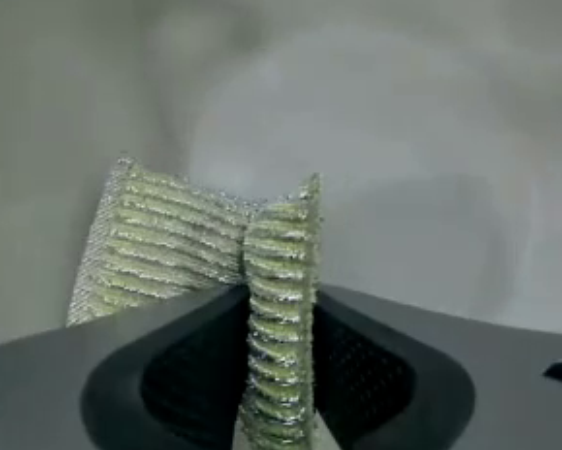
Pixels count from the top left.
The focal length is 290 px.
<question>Tell me the distance from the camera to pixel [314, 105]. Answer in cm. Format: JSON</question>
<answer>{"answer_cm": 12.3}</answer>
<question>Which of pixel [334, 346] and pixel [512, 198] is at the front, depth-wise? Format: JSON</question>
<answer>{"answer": "pixel [334, 346]"}</answer>
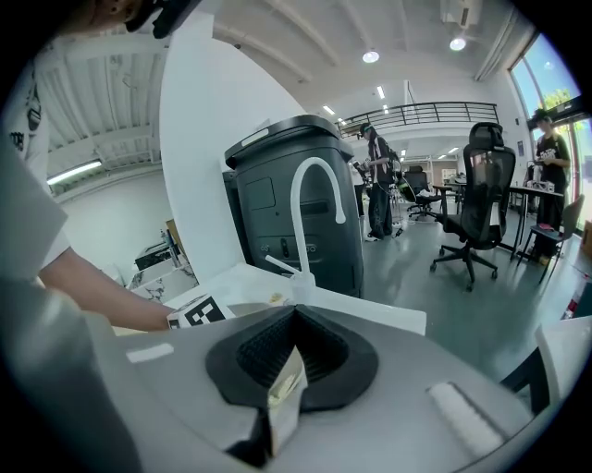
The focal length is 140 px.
<question>Tell me the distance from the camera to the white curved faucet at pixel [297, 231]. Answer in cm. Format: JSON</question>
<answer>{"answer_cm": 24.6}</answer>
<question>Which of pixel [201, 123] and pixel [383, 289] is at the front, depth-wise? Format: JSON</question>
<answer>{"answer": "pixel [201, 123]"}</answer>
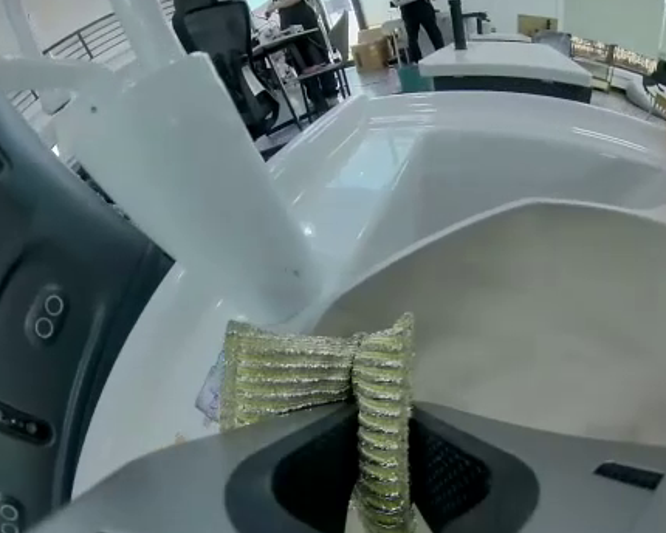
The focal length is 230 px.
<question>Tell me the distance from the camera to pixel [406, 123]. Answer in cm. Format: JSON</question>
<answer>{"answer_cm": 21.3}</answer>
<question>Which of pixel [299, 205] and pixel [383, 425] is at the front, depth-wise? Format: JSON</question>
<answer>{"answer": "pixel [383, 425]"}</answer>
